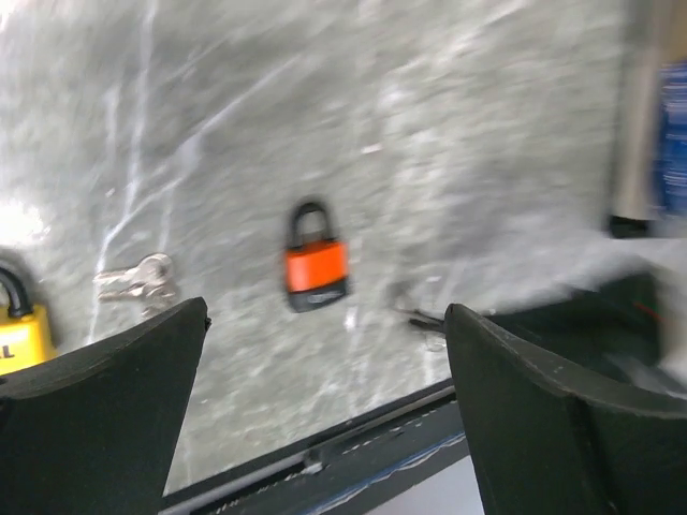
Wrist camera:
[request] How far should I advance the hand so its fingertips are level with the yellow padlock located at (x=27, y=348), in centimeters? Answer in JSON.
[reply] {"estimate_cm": 1.4}
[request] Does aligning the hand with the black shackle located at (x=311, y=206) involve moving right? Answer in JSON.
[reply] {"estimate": false}
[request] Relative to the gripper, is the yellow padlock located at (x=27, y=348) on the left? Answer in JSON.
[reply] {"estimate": true}
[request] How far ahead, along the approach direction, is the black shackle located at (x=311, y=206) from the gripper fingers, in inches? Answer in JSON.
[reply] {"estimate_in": 5.1}
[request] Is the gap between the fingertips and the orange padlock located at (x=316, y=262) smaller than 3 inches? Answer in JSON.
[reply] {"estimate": false}
